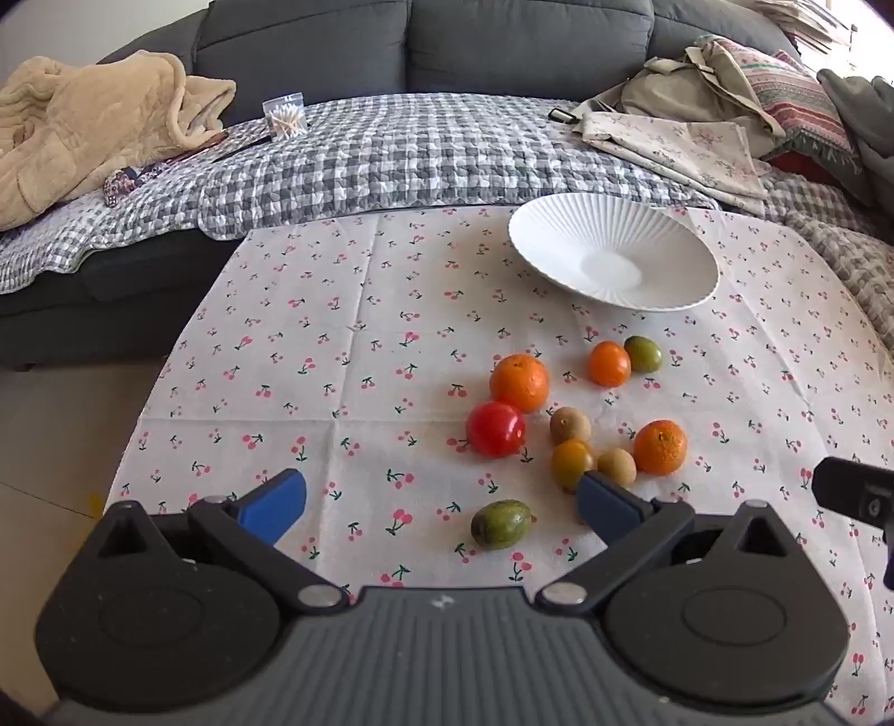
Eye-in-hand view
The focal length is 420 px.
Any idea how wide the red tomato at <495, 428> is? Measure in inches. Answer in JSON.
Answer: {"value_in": 1.5}
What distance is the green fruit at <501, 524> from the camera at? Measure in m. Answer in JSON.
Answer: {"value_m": 0.217}
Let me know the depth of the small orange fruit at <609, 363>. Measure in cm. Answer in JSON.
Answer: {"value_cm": 28.8}
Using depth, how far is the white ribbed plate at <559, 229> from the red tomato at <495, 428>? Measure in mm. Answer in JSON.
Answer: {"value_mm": 261}
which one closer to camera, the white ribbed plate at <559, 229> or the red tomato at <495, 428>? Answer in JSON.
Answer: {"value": "red tomato"}
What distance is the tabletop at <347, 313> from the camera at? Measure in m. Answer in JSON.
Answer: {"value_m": 0.372}
